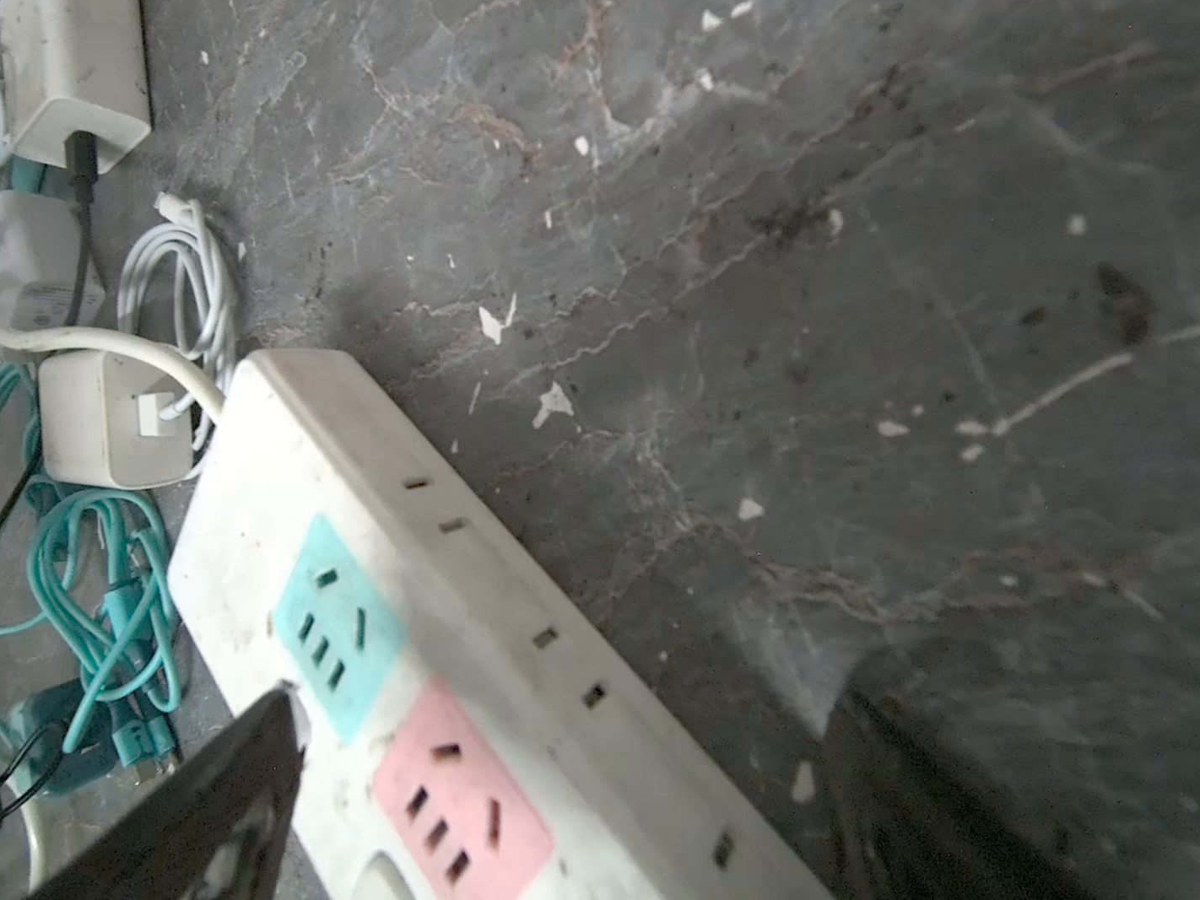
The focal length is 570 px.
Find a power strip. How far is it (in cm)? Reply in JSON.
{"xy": [501, 771], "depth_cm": 9.7}
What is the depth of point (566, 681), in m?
0.10
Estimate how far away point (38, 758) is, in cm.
23.5
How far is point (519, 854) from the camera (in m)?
0.10
